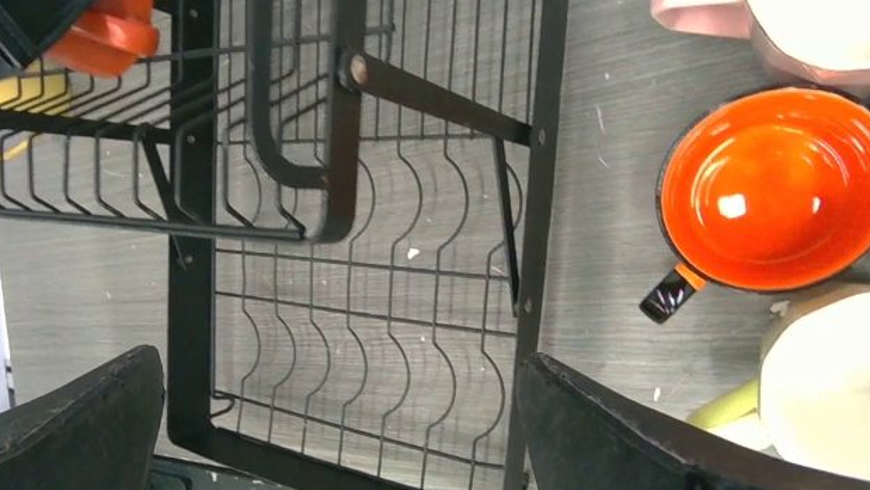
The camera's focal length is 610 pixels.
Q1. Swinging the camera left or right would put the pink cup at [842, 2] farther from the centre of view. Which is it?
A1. Left.

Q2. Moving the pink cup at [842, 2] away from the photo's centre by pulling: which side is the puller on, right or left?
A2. Right.

